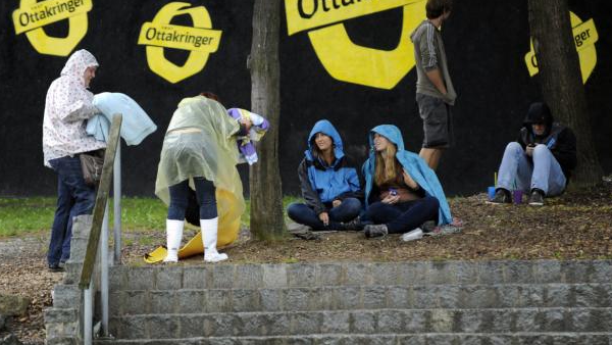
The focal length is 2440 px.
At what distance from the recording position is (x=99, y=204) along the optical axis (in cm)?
1449

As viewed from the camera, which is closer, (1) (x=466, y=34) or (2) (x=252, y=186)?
(2) (x=252, y=186)

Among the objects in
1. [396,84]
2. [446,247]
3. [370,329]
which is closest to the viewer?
[370,329]

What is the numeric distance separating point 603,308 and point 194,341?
2582 millimetres

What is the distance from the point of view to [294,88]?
3161 centimetres

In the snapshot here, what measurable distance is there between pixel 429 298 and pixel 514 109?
15613mm

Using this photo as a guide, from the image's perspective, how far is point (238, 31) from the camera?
104 feet

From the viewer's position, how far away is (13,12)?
32182 mm

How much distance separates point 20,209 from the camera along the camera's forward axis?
30.5m

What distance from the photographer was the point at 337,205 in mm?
20188

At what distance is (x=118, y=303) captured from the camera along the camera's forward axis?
15967mm

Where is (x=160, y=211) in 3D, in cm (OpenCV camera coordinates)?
(-173, 47, 2908)

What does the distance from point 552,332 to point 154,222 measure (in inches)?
465

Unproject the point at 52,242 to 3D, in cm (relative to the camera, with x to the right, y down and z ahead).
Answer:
(-202, 56, 1940)

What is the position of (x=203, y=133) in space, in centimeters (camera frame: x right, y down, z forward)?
(-77, -29, 1822)

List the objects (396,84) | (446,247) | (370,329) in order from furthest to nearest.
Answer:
1. (396,84)
2. (446,247)
3. (370,329)

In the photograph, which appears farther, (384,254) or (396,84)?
(396,84)

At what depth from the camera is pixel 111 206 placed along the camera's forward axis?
29.9 m

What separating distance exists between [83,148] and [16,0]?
43.0 ft

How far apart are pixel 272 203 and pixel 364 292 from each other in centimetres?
404

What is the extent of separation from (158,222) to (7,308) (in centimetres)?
988

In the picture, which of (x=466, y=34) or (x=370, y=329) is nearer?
(x=370, y=329)

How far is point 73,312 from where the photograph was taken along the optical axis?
1416 cm
